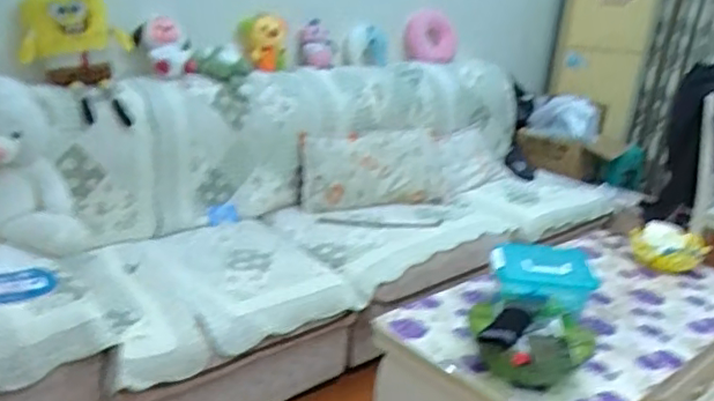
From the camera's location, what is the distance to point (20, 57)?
5.883 feet

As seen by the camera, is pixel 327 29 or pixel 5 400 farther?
pixel 327 29

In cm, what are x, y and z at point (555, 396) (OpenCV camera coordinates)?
(45.7, 45.4, 151.3)

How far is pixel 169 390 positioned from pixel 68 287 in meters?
0.35

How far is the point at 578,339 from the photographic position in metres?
1.61

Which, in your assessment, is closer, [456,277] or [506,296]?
[506,296]

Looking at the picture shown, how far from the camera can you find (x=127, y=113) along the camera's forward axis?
1.90m

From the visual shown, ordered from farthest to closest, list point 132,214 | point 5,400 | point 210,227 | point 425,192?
1. point 425,192
2. point 210,227
3. point 132,214
4. point 5,400

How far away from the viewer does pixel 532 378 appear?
1538mm

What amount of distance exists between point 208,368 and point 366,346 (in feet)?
2.01

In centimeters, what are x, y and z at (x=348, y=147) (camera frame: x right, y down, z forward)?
(-3.6, -21.7, 269.2)

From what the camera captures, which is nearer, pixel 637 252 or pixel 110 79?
pixel 110 79

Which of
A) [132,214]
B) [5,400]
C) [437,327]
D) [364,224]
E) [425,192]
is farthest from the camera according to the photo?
[425,192]

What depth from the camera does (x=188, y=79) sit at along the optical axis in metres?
2.05

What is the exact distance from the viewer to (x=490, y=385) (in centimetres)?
155.4

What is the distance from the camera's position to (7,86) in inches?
63.04

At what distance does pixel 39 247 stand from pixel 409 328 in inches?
38.70

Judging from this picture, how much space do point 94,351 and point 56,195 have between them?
521 mm

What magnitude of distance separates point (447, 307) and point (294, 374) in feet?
1.73

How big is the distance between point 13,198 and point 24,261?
20.2 centimetres

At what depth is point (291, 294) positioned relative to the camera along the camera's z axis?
76.21 inches

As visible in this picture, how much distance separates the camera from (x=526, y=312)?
1577 mm

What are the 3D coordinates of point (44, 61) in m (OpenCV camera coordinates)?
(-0.859, -0.381, 1.789)
